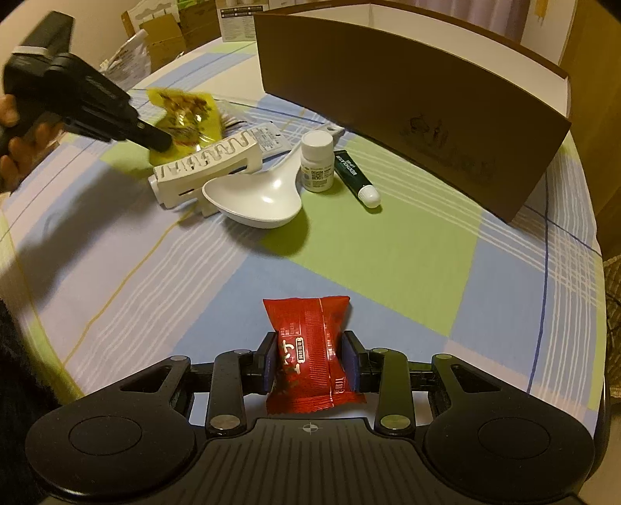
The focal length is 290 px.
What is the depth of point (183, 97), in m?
0.24
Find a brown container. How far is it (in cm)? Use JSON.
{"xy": [451, 95], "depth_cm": 16.7}
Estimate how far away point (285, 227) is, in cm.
21.0
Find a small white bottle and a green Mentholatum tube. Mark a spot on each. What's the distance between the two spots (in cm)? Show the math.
Small white bottle: at (318, 144), depth ≈ 19.3 cm
Green Mentholatum tube: at (346, 167), depth ≈ 22.7 cm
Offset in the image plane ≈ 2.4 cm
Depth offset = 22.7 - 19.3 = 3.4 cm
Straight-line distance = sqrt(offset in the image plane^2 + depth offset^2) = sqrt(2.4^2 + 3.4^2) = 4.2 cm
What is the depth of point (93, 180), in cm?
25.9
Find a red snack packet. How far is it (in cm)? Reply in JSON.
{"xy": [311, 381], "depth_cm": 11.9}
